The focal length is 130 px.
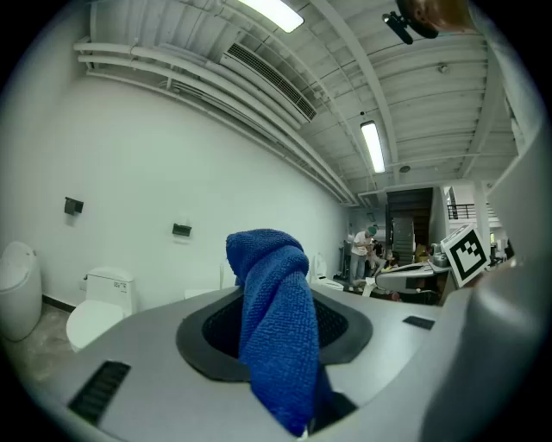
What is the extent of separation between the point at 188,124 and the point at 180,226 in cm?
107.6

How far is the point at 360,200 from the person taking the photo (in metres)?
3.208

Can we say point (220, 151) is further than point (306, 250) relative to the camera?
No

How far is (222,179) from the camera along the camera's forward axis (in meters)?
1.316

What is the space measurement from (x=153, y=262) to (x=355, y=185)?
3848 millimetres

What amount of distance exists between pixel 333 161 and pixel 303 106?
57.25 inches

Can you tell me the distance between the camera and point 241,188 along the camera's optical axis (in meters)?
1.461

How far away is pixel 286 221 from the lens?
193.7 cm

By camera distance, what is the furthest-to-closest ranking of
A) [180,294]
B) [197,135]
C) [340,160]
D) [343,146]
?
[340,160], [343,146], [197,135], [180,294]

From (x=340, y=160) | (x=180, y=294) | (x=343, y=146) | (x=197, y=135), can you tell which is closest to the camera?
(x=180, y=294)

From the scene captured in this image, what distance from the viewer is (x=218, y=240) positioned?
4.166 ft

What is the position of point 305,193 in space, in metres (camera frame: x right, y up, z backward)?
(0.584, 0.534, -2.296)

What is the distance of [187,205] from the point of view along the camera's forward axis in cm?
107.9

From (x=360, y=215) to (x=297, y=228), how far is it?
3.033 meters

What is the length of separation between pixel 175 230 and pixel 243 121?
149.8 cm

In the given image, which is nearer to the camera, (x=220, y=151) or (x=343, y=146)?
(x=220, y=151)

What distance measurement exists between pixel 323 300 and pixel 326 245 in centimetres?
294.2

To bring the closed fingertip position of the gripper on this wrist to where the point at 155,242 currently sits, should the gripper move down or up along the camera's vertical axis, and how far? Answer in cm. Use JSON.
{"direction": "down", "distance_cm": 10.7}

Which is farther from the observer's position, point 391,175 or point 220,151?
point 391,175

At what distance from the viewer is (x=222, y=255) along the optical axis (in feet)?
4.211

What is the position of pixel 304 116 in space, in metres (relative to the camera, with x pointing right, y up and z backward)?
(0.360, 1.230, -1.230)

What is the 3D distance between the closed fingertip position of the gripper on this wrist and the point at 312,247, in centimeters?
240.9

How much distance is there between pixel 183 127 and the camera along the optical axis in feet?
3.307

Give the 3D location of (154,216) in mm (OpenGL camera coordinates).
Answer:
(-1010, 60, -885)

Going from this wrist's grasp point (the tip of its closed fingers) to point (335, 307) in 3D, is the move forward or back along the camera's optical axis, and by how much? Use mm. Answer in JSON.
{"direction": "back", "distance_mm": 46}

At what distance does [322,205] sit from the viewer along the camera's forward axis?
105.44 inches

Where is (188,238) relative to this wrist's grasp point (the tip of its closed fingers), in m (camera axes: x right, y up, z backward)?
(-0.790, -0.089, -0.965)
